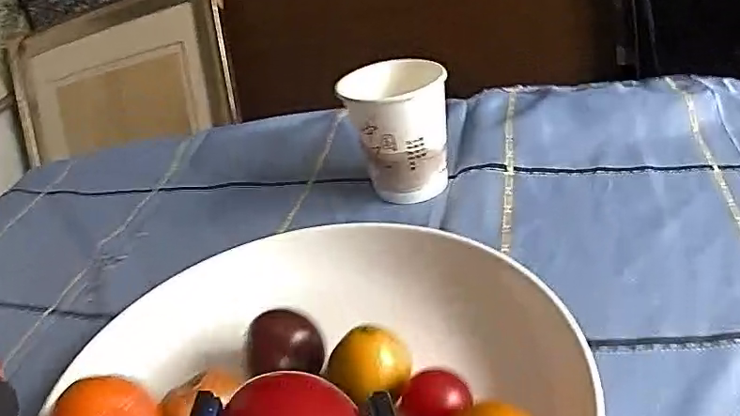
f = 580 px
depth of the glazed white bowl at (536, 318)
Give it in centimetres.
24 centimetres

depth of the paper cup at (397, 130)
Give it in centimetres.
36 centimetres

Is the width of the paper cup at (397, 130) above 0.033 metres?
yes

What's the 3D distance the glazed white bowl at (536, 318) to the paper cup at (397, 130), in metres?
0.16 metres

